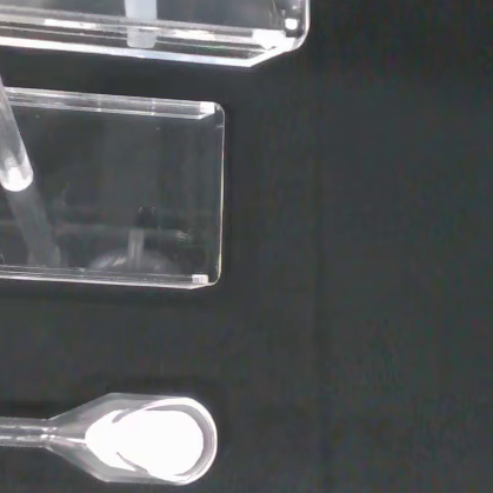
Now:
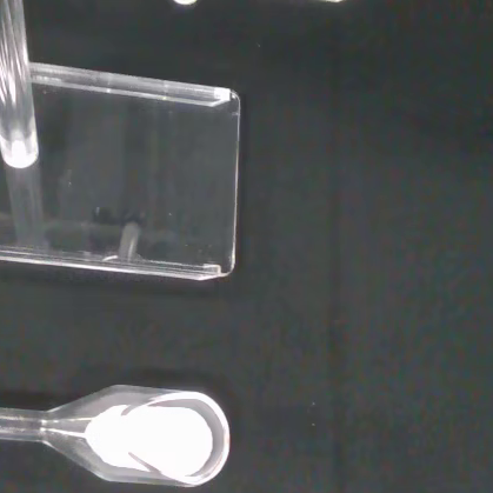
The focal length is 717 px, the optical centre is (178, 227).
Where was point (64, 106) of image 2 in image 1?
[58, 127]
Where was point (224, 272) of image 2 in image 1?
[211, 281]
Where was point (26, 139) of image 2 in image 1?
[20, 165]
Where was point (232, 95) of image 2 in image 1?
[216, 108]
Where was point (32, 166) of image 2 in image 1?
[28, 188]
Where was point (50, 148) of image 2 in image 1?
[46, 170]
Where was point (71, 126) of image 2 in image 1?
[65, 146]
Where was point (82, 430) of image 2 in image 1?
[82, 435]
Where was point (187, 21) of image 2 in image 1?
hidden
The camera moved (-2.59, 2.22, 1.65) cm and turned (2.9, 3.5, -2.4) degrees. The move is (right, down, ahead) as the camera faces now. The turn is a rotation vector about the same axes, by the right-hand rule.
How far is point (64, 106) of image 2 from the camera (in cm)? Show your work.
In image 1: (58, 127)
Lens distortion: small
With the camera's turn undone = (58, 127) rotated by (-2.9, -3.5, 2.4) degrees = (17, 157)
Parallax in y = 157 - 106 = 51 px
Pixels from centre = 157 - 227 = -70 px
Depth = (focal length · move down - pixels from centre · move ahead) / parallax = (717 · 2.22 - (-70) · 1.65) / 51 = (1591.74 - (-115.5)) / 51 = 1707.24 / 51 = 33.5 cm
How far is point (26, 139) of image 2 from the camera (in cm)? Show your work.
In image 1: (20, 165)
Lens distortion: small
With the camera's turn undone = (20, 165) rotated by (-2.9, -3.5, 2.4) degrees = (-24, 193)
Parallax in y = 193 - 139 = 54 px
Pixels from centre = 193 - 227 = -34 px
Depth = (focal length · move down - pixels from centre · move ahead) / parallax = (717 · 2.22 - (-34) · 1.65) / 54 = (1591.74 - (-56.1)) / 54 = 1647.84 / 54 = 30.5 cm
